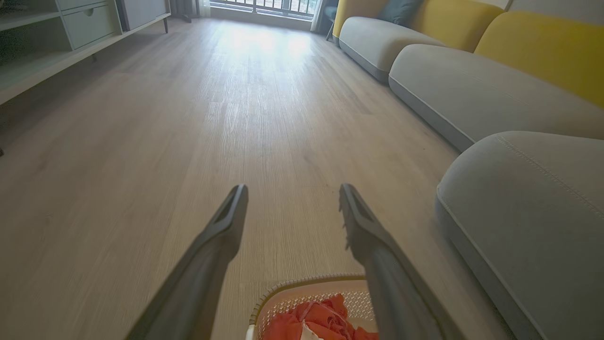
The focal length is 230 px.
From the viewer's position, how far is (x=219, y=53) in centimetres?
184.9

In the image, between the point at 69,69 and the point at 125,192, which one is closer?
the point at 125,192

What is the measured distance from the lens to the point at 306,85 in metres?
1.543

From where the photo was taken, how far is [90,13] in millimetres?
1043

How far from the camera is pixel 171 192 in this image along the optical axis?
27.07 inches

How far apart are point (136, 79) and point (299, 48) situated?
5.271 feet

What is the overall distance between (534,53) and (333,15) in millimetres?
2341

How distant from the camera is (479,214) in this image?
0.529m

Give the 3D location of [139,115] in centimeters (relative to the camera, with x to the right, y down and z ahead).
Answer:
(-69.7, -20.6, 99.0)

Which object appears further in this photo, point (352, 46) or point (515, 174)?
point (352, 46)

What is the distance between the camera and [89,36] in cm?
105.2

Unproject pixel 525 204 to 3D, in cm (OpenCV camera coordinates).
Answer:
(45.0, 8.2, 43.9)

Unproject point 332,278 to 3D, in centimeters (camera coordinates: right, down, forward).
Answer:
(5.6, 19.9, 39.2)

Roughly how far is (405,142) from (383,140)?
0.374 feet

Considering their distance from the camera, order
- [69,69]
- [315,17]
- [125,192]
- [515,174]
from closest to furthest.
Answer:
1. [515,174]
2. [125,192]
3. [69,69]
4. [315,17]

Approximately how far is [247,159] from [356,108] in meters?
0.793

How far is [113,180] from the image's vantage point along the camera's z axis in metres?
0.691

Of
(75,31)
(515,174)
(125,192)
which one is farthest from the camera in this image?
(75,31)

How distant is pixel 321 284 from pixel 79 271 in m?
0.527

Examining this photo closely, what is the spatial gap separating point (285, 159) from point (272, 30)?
2627mm

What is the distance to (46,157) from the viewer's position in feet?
2.367

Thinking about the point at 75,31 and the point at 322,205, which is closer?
the point at 322,205

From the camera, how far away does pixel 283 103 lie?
128.0 centimetres
